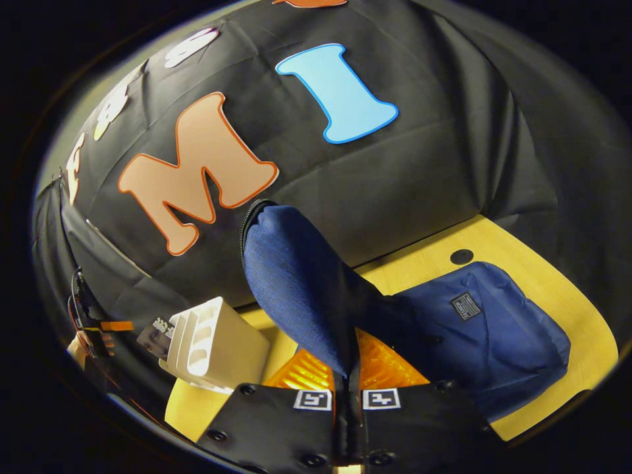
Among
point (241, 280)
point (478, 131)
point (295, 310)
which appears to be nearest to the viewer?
point (295, 310)

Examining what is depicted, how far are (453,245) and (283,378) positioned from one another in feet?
1.582

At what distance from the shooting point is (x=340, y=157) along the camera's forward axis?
0.379 meters

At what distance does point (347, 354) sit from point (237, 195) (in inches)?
16.14

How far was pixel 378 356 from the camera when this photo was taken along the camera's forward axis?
3.51 inches

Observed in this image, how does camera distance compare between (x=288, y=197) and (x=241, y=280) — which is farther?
(x=241, y=280)

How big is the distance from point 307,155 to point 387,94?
22.2 centimetres

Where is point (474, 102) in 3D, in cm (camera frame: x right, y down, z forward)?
(35.4, -37.5, 28.9)

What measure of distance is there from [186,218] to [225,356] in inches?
13.99

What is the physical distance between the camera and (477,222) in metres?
0.428

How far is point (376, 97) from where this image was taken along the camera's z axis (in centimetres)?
31.9

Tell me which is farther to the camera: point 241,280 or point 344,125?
point 241,280

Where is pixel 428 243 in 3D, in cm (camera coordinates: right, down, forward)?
(27.6, 1.8, 46.9)

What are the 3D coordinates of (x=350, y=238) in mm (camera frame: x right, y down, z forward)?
(76, 4, 459)

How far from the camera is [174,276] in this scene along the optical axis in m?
0.550

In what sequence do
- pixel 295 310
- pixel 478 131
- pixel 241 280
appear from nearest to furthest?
pixel 295 310 → pixel 478 131 → pixel 241 280

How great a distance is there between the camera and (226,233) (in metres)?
0.465

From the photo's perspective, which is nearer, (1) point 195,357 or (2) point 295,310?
(2) point 295,310

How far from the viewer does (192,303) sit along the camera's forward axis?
640mm

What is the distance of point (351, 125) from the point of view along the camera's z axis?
1.142 ft

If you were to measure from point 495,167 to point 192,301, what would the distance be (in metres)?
1.033

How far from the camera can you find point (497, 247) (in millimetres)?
328

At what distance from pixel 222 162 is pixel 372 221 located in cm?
35.1
